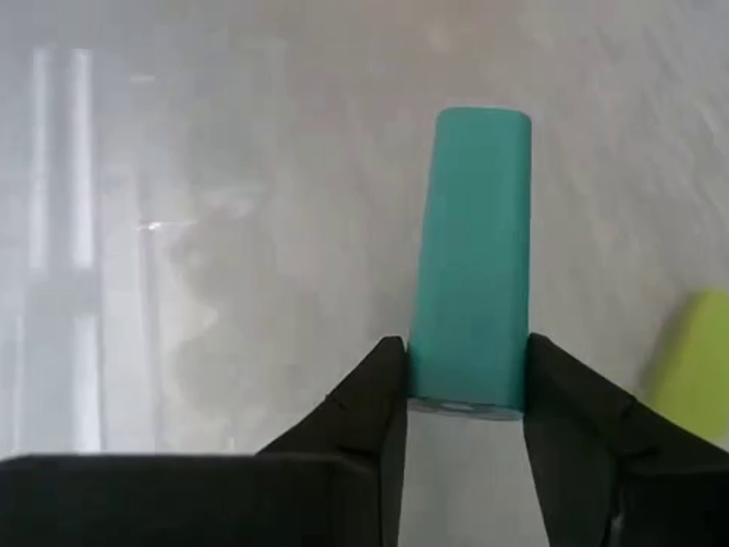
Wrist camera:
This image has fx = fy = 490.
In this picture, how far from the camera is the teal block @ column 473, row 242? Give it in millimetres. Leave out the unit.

97

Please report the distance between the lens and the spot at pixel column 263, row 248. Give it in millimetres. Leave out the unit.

158

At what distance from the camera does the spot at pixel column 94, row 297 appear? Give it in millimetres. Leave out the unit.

144

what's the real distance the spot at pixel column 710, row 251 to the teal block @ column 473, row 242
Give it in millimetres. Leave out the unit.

149

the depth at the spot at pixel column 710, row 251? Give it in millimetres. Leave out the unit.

188

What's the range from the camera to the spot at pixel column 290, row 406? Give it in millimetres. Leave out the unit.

137

